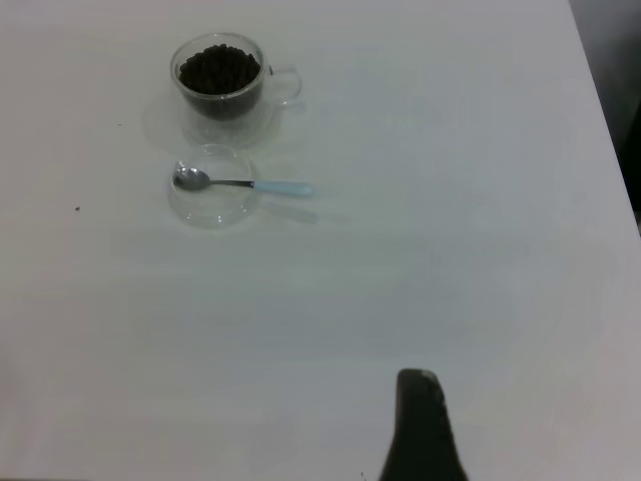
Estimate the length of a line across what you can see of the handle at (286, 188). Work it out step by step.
Actual span ~ 5.6 cm
Edge pixels: (253, 187), (312, 190)
Span in the image = sqrt((312 - 253)**2 + (190 - 187)**2) = 59 px
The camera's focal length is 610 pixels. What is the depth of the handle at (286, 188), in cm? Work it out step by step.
Depth = focal length * actual span / span in the image = 610 * 5.6 / 59 = 57.9 cm
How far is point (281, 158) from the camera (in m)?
0.590
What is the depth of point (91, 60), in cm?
66.2
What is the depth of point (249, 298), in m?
0.513
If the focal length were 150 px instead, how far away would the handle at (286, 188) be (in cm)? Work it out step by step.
Depth = focal length * actual span / span in the image = 150 * 5.6 / 59 = 14.2 cm
